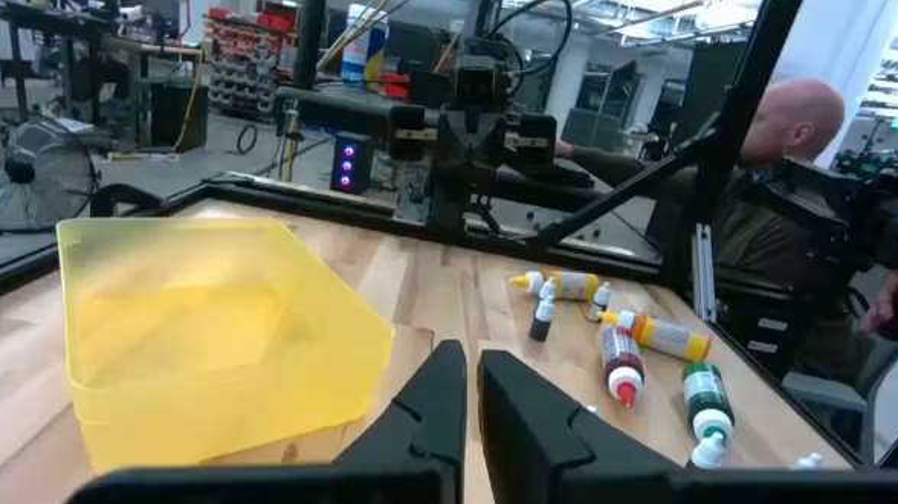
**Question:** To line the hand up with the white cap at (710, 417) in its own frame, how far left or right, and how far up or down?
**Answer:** 22.7 cm to the right and 20.0 cm down.

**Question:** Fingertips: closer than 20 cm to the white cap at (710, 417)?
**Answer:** Nope.

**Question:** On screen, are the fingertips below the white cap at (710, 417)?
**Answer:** Nope.

